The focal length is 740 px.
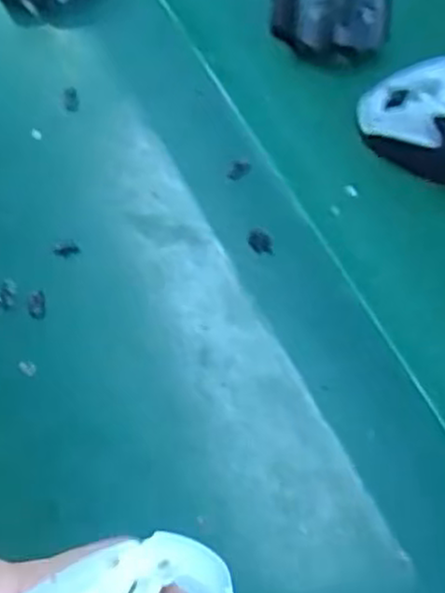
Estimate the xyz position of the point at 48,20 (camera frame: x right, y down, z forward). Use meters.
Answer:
(-0.111, -0.172, 0.490)

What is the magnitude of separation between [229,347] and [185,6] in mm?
264

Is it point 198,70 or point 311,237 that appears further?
point 198,70

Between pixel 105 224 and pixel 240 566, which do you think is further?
pixel 105 224

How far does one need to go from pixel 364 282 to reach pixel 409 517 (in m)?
0.132

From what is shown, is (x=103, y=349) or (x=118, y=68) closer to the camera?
(x=103, y=349)

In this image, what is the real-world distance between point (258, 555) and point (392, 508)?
0.210ft

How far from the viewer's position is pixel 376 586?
308 mm

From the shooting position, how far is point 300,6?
495 mm

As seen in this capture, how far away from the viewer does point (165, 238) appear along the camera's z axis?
0.400 m

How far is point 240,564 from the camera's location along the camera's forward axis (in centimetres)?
31.3

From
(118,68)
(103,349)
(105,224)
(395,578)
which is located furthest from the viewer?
(118,68)

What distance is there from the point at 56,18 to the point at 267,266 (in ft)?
0.737

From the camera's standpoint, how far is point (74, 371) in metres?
0.353

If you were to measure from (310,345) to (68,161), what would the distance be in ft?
0.564

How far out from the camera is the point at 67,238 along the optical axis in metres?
0.395

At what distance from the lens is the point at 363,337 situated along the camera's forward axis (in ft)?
1.253

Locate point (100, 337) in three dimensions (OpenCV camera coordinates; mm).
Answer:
(-61, 21, 365)

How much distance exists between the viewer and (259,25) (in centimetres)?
50.9

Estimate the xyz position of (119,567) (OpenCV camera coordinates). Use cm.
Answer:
(-3.0, 8.0, 20.8)

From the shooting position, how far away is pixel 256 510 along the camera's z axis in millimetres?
324

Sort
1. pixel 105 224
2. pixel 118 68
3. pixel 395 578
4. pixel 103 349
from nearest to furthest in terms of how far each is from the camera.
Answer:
pixel 395 578 < pixel 103 349 < pixel 105 224 < pixel 118 68

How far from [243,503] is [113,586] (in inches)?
5.05
